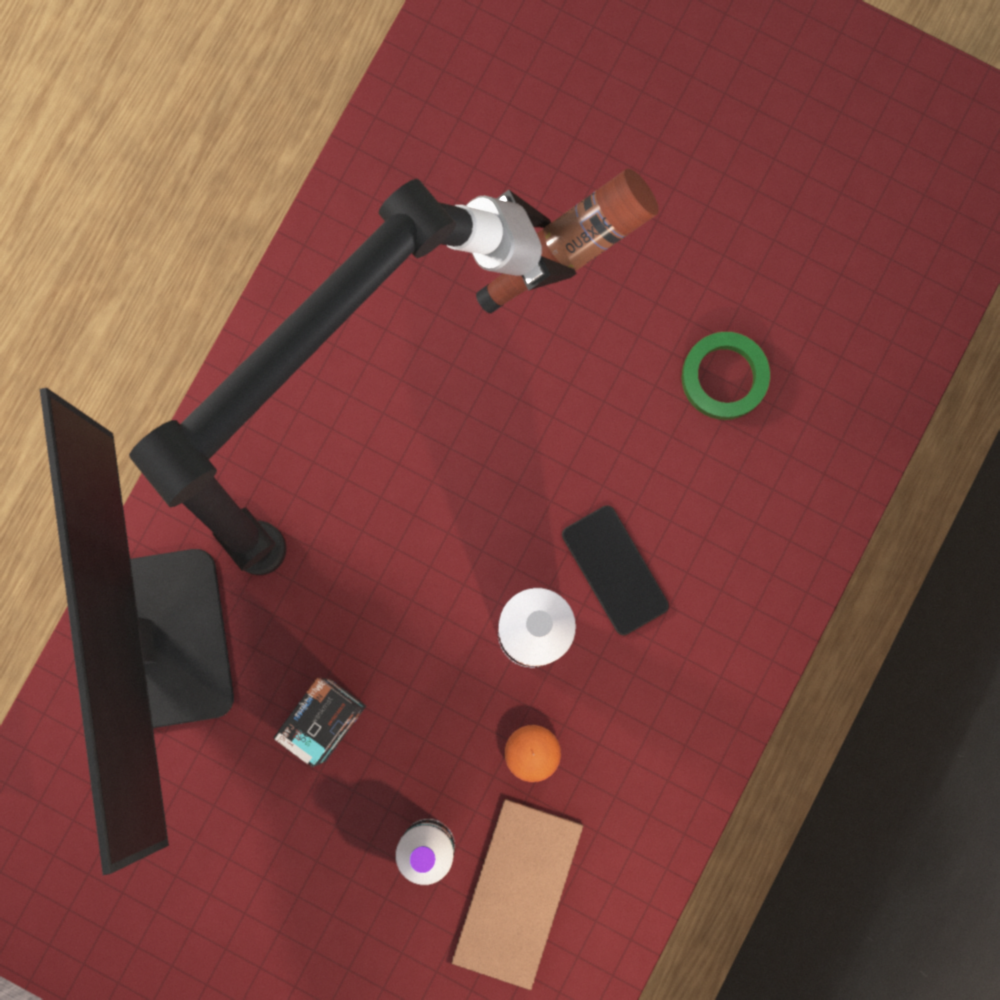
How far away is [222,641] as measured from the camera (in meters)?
2.145

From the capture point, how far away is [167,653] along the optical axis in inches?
84.34

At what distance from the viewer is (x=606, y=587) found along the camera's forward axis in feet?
7.079

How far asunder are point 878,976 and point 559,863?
429 millimetres

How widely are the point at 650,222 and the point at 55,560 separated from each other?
1.366 meters

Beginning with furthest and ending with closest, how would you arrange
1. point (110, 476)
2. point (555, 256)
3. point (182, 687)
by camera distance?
point (182, 687), point (110, 476), point (555, 256)

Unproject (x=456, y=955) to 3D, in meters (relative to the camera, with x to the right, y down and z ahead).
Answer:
(-0.054, 0.571, 2.091)

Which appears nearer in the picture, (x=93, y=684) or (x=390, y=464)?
(x=93, y=684)

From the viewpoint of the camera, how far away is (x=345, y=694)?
2065 millimetres

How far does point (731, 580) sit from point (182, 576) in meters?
0.710

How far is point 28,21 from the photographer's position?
3129 mm

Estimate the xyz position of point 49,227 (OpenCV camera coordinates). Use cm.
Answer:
(-83.2, -50.4, 308.5)

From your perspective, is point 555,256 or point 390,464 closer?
point 555,256

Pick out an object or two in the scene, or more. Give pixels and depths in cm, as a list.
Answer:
- bottle [536, 627]: 184.9 cm

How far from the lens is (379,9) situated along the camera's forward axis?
3.137m

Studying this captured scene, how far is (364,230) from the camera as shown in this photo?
87.30 inches

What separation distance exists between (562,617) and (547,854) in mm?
375

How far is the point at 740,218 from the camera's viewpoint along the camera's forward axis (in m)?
2.223
